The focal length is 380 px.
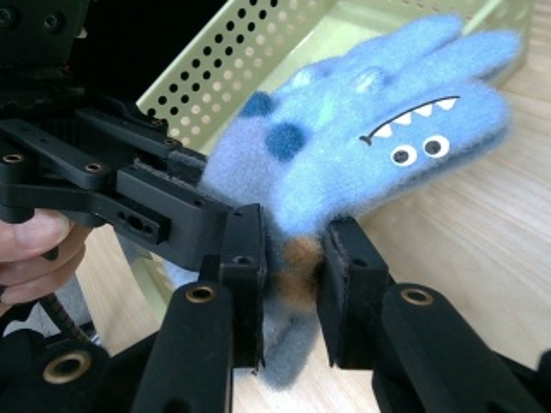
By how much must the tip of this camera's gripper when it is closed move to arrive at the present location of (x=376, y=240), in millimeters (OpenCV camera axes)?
(67, 16, 145)

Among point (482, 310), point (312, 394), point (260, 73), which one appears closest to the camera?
point (482, 310)

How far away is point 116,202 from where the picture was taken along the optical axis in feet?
0.38

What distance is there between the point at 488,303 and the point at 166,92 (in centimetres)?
29.2

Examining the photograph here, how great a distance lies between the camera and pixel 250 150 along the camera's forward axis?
0.356 ft

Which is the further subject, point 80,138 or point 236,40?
point 236,40

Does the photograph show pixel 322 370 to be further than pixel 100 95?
Yes

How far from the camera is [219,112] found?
37.6cm

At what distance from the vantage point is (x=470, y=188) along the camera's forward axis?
24.3cm

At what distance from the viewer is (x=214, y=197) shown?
114 millimetres

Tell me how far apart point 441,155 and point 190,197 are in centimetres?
6.1

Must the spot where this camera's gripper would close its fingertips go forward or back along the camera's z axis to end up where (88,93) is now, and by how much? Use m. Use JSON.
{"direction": "forward", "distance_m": 0.054}

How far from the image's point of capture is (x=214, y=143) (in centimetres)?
38.4

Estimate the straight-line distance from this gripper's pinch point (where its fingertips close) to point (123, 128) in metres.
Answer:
0.09

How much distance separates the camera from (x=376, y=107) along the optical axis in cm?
9.2

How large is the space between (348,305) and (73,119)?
0.467 ft

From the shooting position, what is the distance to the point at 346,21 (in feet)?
1.18

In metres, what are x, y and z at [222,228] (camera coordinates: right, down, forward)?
(-0.014, 0.006, 0.100)

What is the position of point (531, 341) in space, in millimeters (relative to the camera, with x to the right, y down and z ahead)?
(128, 68, 197)

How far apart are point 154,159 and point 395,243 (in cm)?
16.7

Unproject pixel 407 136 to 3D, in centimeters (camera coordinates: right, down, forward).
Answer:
(2.9, -1.6, 8.6)

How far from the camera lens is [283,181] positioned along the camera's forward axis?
0.330ft

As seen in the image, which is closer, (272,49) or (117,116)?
(117,116)

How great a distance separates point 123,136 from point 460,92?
0.12m

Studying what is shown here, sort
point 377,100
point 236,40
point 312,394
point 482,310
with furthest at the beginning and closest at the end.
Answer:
point 236,40, point 312,394, point 482,310, point 377,100

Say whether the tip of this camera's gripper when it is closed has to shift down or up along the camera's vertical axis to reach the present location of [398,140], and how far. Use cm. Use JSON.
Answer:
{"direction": "up", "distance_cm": 2.1}
